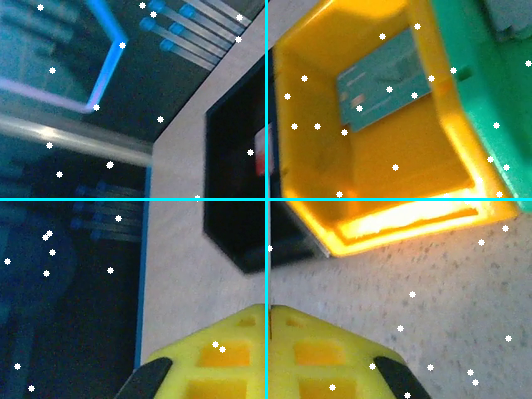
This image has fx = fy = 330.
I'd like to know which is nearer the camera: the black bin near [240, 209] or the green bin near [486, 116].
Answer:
the green bin
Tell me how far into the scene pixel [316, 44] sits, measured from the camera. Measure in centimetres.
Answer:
26.8 cm
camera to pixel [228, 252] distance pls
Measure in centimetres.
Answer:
31.5 cm
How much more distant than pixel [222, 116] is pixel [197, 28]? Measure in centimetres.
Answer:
14.6 cm
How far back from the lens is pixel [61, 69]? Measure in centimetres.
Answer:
56.0 cm
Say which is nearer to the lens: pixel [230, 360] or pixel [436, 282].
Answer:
pixel [230, 360]
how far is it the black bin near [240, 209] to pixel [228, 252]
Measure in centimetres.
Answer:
5.0 cm
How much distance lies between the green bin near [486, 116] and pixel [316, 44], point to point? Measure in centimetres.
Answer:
16.7 cm
